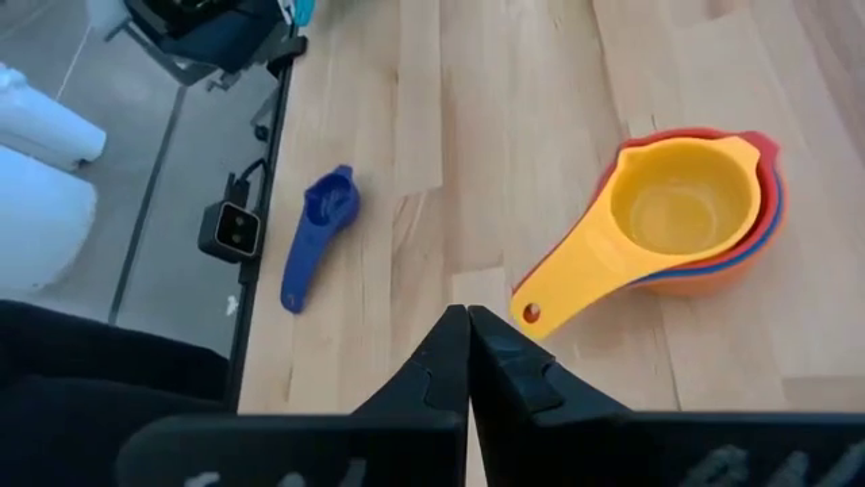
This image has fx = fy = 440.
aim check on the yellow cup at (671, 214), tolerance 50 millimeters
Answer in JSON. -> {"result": false}
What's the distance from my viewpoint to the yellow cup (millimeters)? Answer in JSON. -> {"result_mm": 231}
